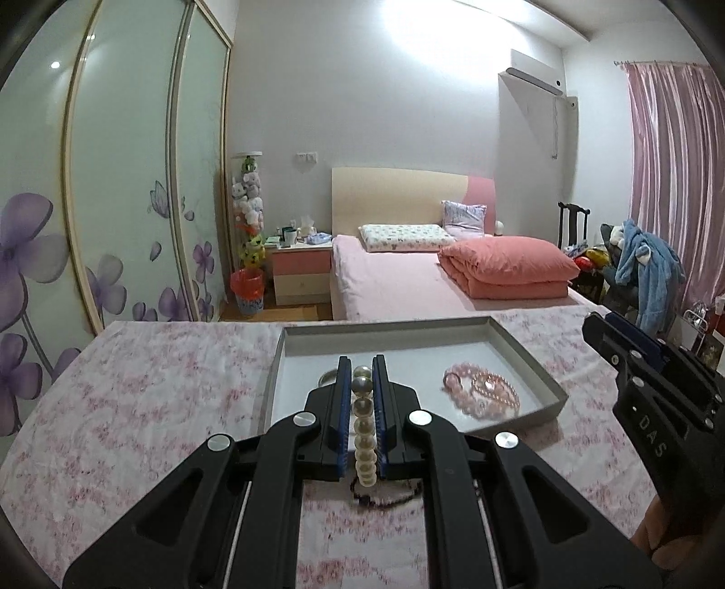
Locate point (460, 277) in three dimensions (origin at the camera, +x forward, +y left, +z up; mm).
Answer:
(1431, -528, 91)

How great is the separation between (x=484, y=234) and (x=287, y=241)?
5.448 feet

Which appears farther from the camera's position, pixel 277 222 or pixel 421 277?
pixel 277 222

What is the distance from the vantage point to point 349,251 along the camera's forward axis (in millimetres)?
1882

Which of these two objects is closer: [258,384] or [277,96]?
[258,384]

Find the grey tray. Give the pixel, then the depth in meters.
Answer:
(526,358), 0.329 meters

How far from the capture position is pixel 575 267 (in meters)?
1.202

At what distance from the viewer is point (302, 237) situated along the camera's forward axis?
6.892 ft

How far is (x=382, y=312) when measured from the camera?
1.149m

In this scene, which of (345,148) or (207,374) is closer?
(207,374)

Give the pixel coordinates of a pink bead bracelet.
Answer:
[483,393]

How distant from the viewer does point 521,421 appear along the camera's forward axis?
9.07 inches

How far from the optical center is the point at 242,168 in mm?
1824

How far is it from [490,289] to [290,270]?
1.386 m

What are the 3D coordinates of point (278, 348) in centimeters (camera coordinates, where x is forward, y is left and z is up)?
(33.7, 10.5, -6.8)

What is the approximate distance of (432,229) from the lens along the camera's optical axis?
6.914 ft

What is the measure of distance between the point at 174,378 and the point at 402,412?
1.164 ft

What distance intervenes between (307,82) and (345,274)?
5.453ft

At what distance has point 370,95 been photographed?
1877 millimetres
